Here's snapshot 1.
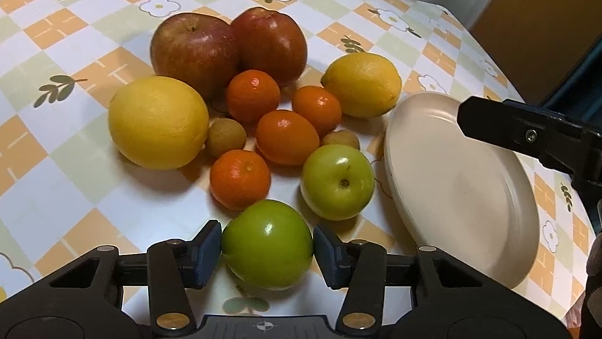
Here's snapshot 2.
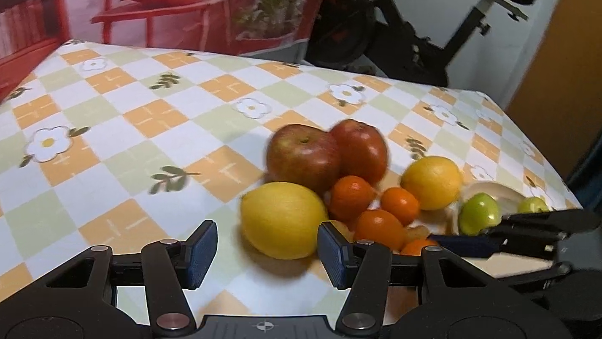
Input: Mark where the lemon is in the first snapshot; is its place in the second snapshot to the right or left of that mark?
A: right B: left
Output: A: right
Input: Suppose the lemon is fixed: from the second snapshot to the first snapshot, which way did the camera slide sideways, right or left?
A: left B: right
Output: B: right
